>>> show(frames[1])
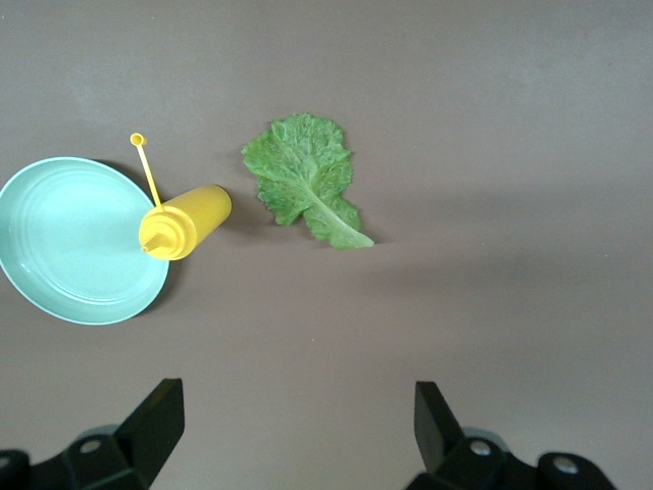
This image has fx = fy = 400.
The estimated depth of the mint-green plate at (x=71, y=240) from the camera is 46 cm.
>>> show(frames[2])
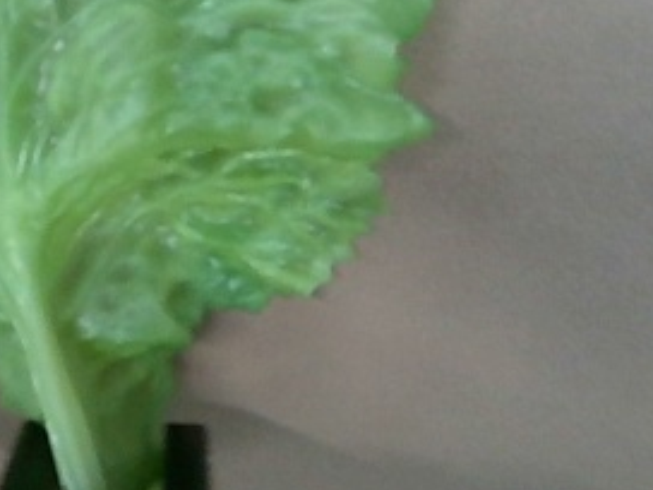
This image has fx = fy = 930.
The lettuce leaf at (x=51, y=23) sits 12 cm from the camera.
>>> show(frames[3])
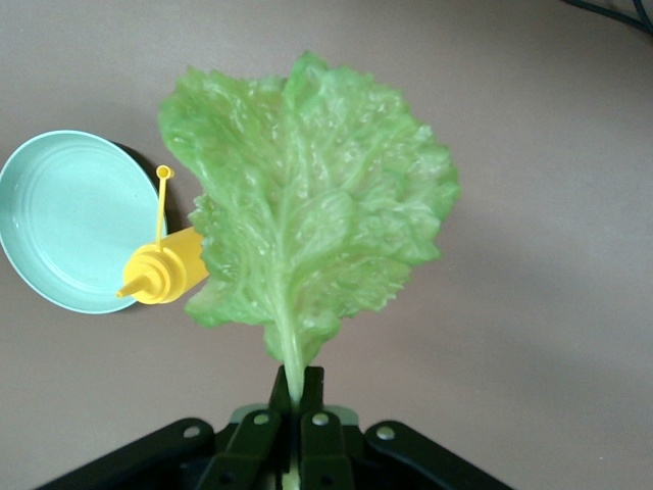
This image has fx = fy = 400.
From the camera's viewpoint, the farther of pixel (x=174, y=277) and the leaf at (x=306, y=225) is pixel (x=174, y=277).
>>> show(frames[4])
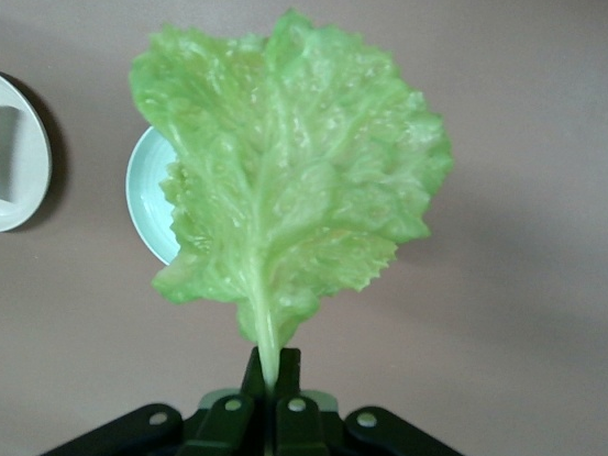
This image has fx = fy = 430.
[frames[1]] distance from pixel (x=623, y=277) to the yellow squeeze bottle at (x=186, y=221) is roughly 52 cm
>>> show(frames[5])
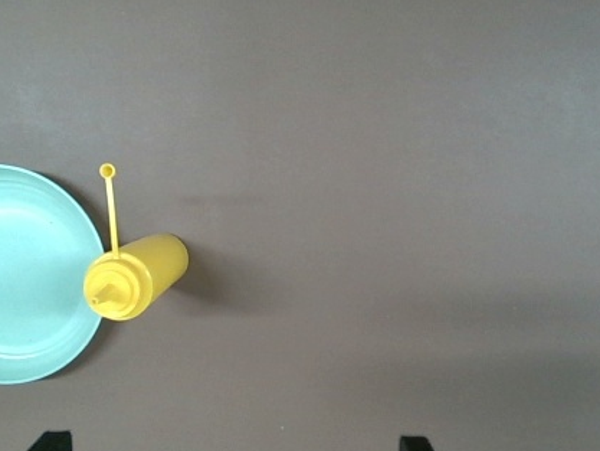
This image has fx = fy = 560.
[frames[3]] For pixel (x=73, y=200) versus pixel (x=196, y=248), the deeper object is pixel (x=73, y=200).
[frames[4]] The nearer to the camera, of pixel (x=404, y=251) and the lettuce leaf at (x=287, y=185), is the lettuce leaf at (x=287, y=185).
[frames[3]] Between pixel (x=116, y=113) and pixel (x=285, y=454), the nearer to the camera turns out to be pixel (x=285, y=454).
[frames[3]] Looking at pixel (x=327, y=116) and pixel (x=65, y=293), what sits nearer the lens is pixel (x=327, y=116).
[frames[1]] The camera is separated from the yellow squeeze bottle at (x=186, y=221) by 33 cm.
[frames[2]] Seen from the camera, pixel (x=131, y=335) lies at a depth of 14 cm.
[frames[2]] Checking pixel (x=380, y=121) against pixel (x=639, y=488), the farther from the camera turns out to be pixel (x=639, y=488).
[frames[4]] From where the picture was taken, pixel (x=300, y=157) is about 14 cm away.
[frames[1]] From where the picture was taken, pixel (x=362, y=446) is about 56 cm away.
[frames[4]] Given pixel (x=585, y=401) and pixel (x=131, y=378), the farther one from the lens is pixel (x=131, y=378).
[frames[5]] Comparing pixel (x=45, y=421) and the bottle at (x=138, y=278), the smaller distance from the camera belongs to the bottle at (x=138, y=278).
